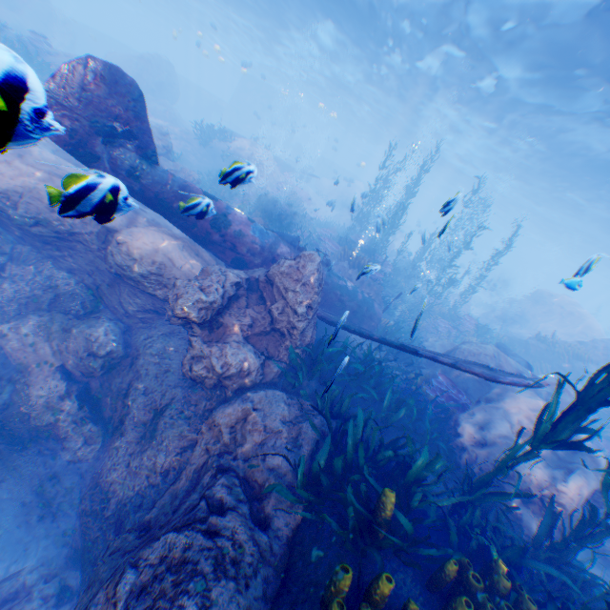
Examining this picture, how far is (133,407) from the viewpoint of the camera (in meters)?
6.54

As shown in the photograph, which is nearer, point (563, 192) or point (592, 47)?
point (592, 47)

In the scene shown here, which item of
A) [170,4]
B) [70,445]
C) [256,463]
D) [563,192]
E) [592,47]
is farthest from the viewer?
[170,4]

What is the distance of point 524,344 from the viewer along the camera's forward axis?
1825 cm

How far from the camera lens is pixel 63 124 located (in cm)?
559

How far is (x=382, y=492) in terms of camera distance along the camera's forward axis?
12.4ft

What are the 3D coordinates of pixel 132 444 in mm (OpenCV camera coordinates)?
(-3483, 2811, 6141)

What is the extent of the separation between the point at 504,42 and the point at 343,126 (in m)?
42.2

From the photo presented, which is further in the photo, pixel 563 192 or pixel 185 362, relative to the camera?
pixel 563 192

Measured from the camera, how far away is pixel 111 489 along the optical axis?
5.77 meters

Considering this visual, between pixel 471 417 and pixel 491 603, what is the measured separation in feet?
15.0

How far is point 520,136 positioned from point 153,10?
197 ft

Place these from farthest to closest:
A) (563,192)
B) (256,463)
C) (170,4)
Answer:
(170,4) > (563,192) > (256,463)

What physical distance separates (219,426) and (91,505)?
338cm

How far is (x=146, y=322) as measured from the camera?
823 centimetres

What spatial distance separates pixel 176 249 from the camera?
7082mm

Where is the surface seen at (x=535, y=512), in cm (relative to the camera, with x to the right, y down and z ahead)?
(456, 410, 604)

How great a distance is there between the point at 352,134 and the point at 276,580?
61.9 meters

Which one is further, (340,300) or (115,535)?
(340,300)

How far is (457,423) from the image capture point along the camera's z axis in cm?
714

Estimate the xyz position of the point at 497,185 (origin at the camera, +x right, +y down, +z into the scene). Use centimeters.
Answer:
(2190, -1364, 3478)

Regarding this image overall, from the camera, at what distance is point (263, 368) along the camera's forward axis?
6.81m

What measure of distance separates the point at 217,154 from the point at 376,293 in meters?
15.4
